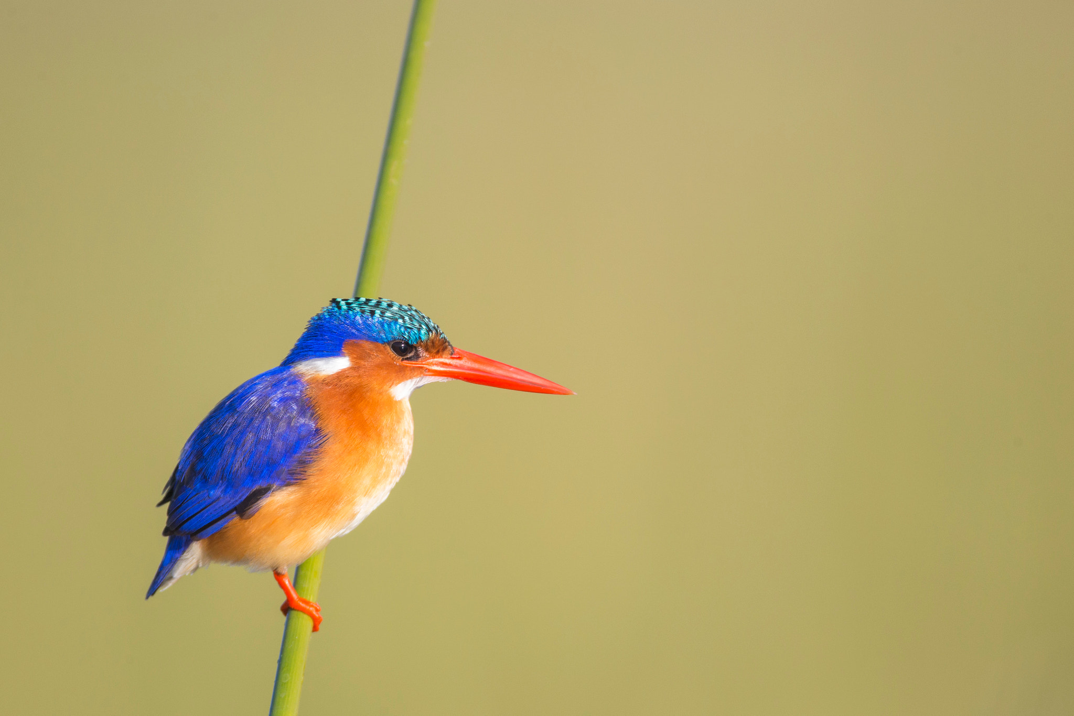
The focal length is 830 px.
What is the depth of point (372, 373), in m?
0.197
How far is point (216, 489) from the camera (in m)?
0.174
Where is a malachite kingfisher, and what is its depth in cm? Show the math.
Location: (310, 443)
Opposite edges: (146, 595), (439, 331)
Size in pixels = √((439 - 146)² + (595 - 331)²) = 394 px
Real size ≈ 8.8 cm
Depth = focal length × real size / size in pixels = 830 × 8.8 / 394 = 18.5 cm
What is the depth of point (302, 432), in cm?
18.7
